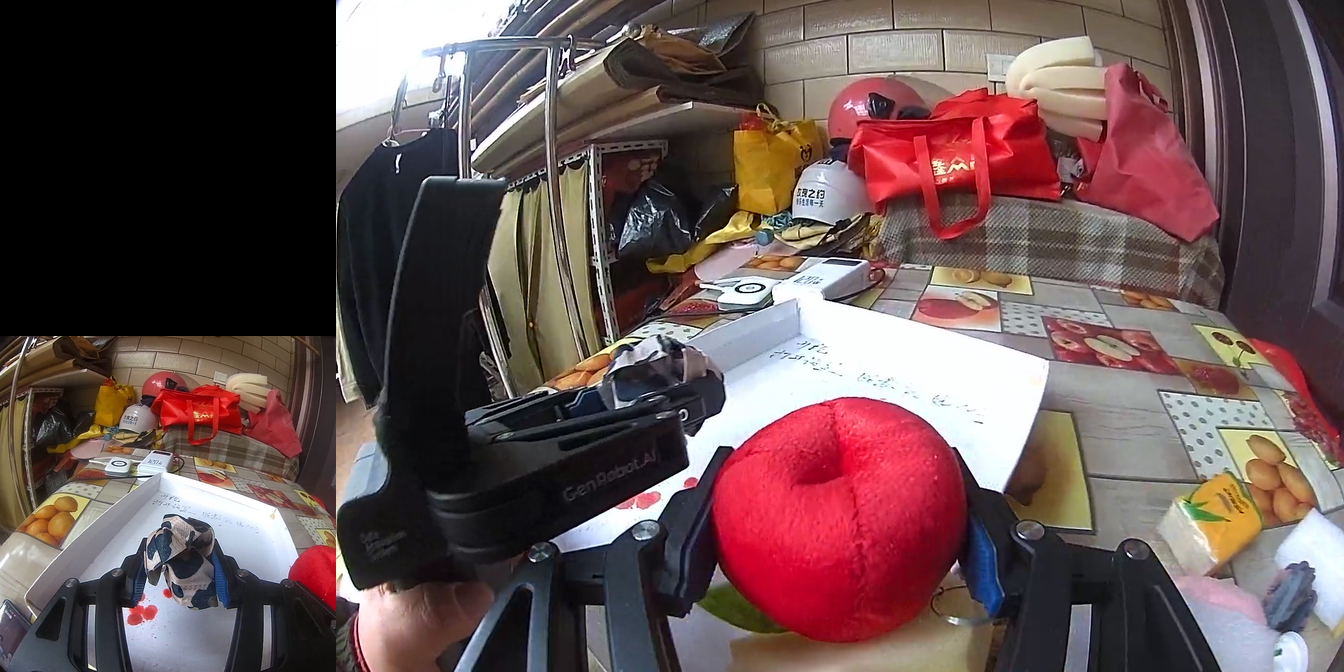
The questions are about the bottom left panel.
For this image, determine the depth of point (x=240, y=442).
640 millimeters.
Say how far the white tray located at (x=90, y=532) is from point (x=208, y=532).
124 millimeters.
For point (x=76, y=476) and the white tray located at (x=90, y=532), which is farther from the camera?
Point (x=76, y=476).
